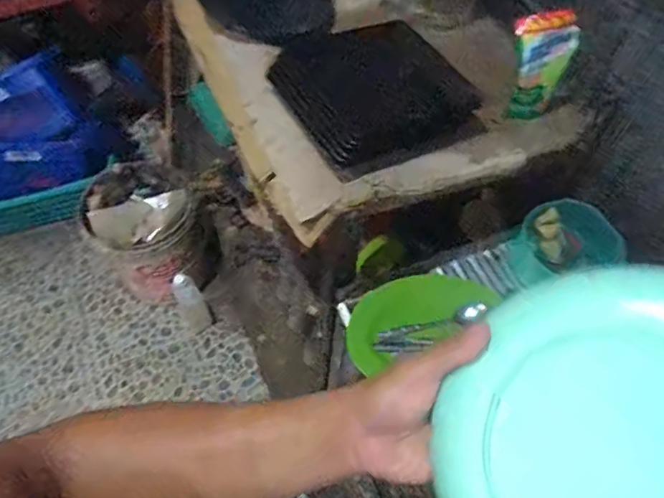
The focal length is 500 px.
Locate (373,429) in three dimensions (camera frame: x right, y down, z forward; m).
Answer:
(0.029, 0.129, 0.357)

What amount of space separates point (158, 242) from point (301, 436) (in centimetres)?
109.1

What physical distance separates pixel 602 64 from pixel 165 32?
5.043ft

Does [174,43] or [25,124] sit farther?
[174,43]

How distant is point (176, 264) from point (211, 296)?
180 mm

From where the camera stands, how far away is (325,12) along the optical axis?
82.8cm

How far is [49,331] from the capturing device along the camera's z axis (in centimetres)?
154.5

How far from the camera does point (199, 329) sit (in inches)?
60.45

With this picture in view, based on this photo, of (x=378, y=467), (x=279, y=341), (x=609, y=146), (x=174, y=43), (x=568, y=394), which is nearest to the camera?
(x=568, y=394)

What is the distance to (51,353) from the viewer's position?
1.52m

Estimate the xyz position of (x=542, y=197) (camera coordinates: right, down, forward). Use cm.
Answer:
(32.6, -7.9, 77.7)

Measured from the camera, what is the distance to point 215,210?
1581 millimetres

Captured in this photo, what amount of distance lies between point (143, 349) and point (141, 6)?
4.002ft

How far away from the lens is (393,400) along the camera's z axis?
353mm

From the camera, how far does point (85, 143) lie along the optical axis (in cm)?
174.8

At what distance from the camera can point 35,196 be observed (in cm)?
167.7

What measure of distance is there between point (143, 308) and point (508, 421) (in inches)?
55.66

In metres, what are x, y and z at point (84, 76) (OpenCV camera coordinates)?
(-0.856, -0.598, 1.738)

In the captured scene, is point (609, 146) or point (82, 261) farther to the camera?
point (82, 261)

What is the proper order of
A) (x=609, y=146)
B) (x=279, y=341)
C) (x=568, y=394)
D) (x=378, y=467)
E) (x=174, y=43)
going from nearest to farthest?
(x=568, y=394) → (x=378, y=467) → (x=609, y=146) → (x=279, y=341) → (x=174, y=43)

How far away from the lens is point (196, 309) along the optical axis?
154.0 cm

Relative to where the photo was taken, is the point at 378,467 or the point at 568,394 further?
the point at 378,467

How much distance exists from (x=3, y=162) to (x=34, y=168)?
0.290ft
